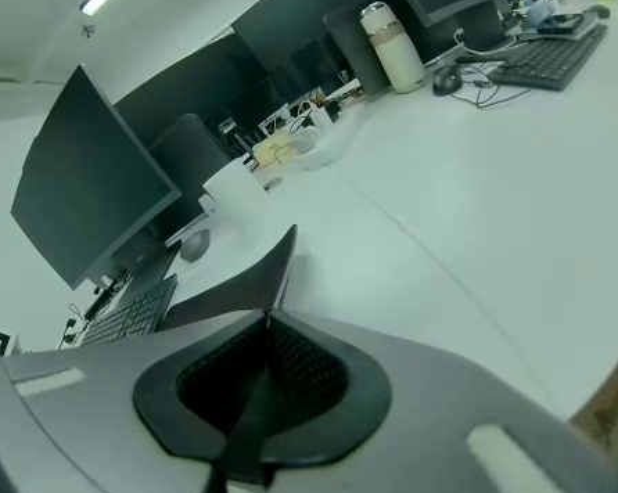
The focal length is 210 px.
Prompt: Work out how far the point at (158, 64) is from the camera's viewpoint. Roughly is fine. Answer in a sentence.
Response: Relative to the camera, the point at (158, 64) sits at a depth of 69 inches.

Prompt: which is nearer, the point at (171, 166) or the point at (413, 144)
Answer in a sentence.
Response: Of the point at (171, 166) and the point at (413, 144), the shallower in depth is the point at (413, 144).

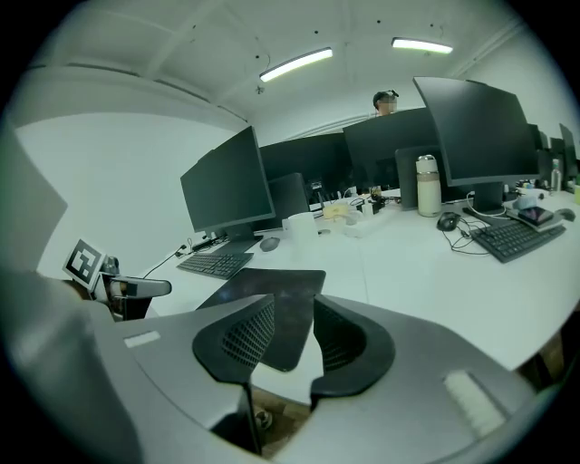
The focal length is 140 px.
Prompt: Work out how far the point at (188, 222) is from the camera's viewpoint. Roughly is fine. Answer in a sentence.
Response: Relative to the camera, the point at (188, 222) sits at a depth of 62 inches.

Prompt: which is nearer, the point at (350, 185) or the point at (352, 159)
Answer in a sentence.
Response: Of the point at (350, 185) and the point at (352, 159), the shallower in depth is the point at (352, 159).

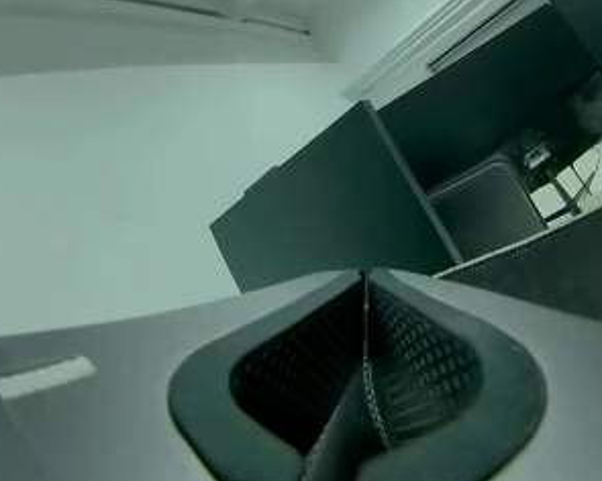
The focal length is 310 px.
Prompt: Work out how far the point at (227, 3) is from the camera's viewpoint. Roughly is fine. Answer in a sentence.
Response: Relative to the camera, the point at (227, 3) sits at a depth of 103 inches.

Prompt: which is nearer, the point at (488, 125) or the point at (394, 149)
Answer in a sentence.
Response: Of the point at (488, 125) and the point at (394, 149), the shallower in depth is the point at (394, 149).

